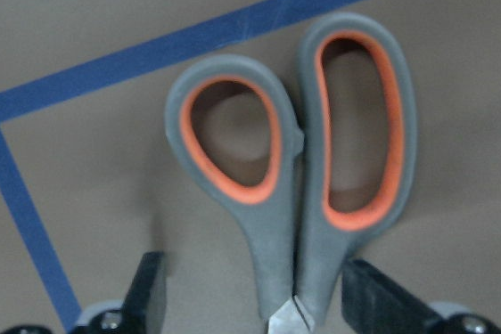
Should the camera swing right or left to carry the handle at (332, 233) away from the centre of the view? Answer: left
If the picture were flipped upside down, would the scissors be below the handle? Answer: no
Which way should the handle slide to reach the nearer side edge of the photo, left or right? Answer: right
